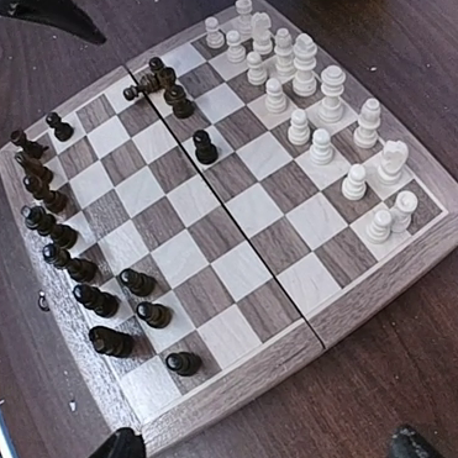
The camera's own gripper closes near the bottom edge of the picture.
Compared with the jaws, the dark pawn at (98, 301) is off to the left.
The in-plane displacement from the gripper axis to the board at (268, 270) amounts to 5 mm to the right and 44 mm down.
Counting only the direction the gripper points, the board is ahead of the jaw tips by 166 mm.
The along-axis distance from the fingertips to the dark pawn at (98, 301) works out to 139 mm.
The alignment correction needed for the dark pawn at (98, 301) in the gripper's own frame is 99 mm to the left and 52 mm down.
